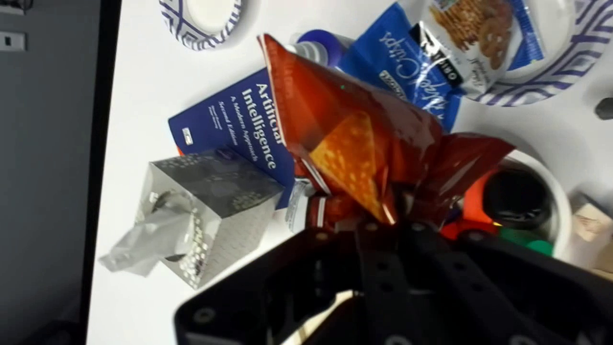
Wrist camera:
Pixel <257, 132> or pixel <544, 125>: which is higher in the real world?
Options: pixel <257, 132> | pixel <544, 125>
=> pixel <257, 132>
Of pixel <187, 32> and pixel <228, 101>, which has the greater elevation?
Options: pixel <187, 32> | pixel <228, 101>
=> pixel <228, 101>
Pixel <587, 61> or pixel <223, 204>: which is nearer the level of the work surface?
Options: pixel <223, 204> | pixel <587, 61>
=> pixel <587, 61>
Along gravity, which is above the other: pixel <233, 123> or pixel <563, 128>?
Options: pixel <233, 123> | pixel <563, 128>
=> pixel <233, 123>
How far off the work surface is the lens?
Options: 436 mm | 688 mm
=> 436 mm
